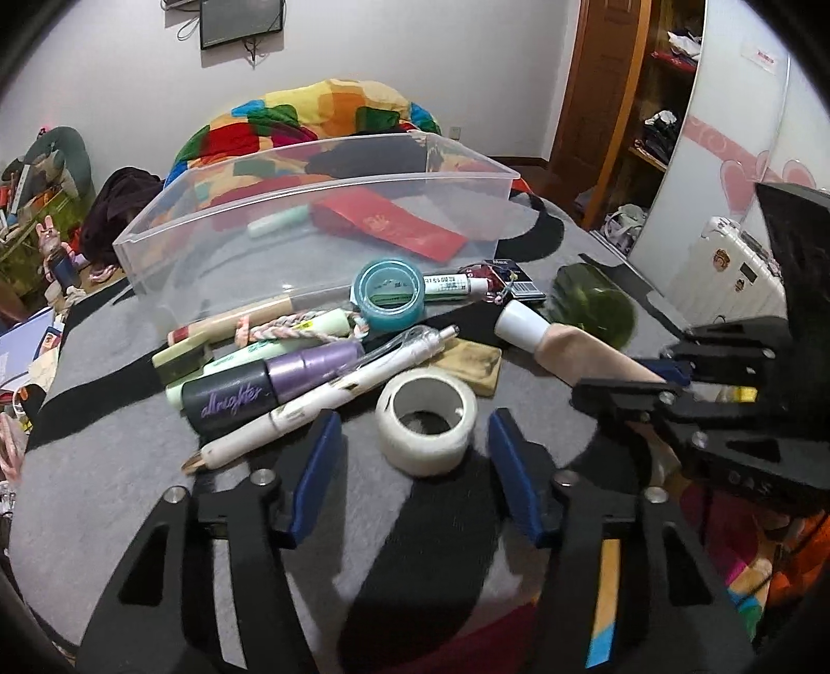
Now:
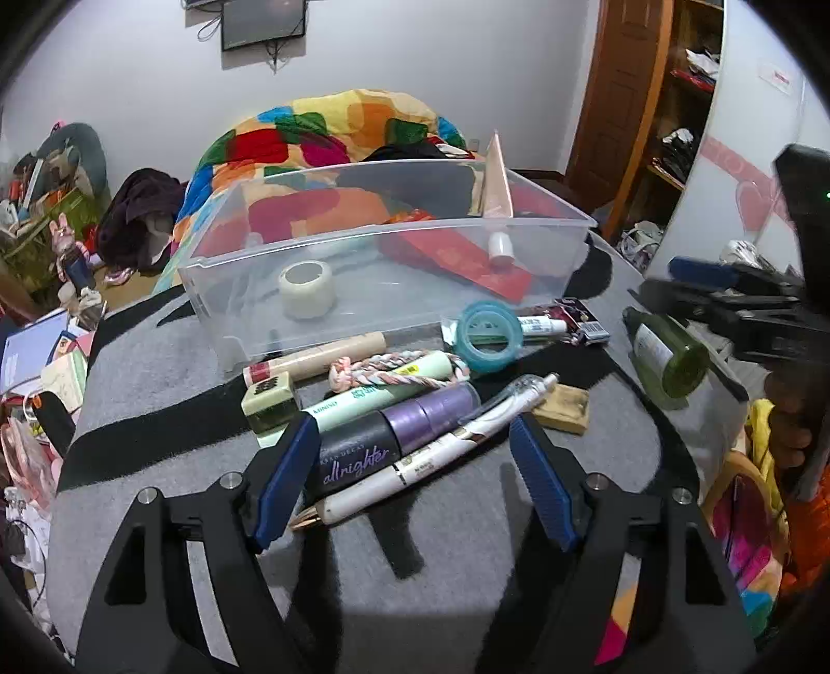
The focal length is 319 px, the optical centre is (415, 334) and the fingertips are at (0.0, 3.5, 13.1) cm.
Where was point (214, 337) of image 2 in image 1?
[154, 310]
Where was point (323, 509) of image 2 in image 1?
[205, 453]
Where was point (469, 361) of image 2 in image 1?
[369, 318]
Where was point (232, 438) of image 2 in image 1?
[156, 394]
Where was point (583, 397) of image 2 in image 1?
[493, 355]
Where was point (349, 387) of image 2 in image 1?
[247, 343]
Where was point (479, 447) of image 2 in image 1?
[359, 400]
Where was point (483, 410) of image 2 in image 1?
[365, 361]
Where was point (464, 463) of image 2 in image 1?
[349, 417]
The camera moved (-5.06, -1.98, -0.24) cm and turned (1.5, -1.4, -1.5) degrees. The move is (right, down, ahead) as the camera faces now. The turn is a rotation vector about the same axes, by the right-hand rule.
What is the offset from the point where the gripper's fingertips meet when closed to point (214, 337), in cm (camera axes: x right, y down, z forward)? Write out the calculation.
In image 1: (154, 310)
Lens distortion: too large to triangulate
Estimated depth: about 15.7 cm
Right of the camera: about -11.5 cm
Down from the camera: about 0.2 cm
Offset = (right, down, depth) - fingertips = (-11.5, 0.2, 15.7) - (0.0, 3.5, 13.1) = (-11.5, -3.3, 2.6) cm
Is that point where the fingertips would close? no
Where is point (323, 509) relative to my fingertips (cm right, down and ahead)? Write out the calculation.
In image 1: (205, 453)
Lens distortion: too large to triangulate
Estimated depth: about 11.3 cm
Right of the camera: about -3.8 cm
Down from the camera: about 7.2 cm
Offset = (right, down, depth) - fingertips = (-3.8, 7.2, 11.3) - (0.0, 3.5, 13.1) = (-3.8, 3.7, -1.8) cm
Is that point where the fingertips would close? no
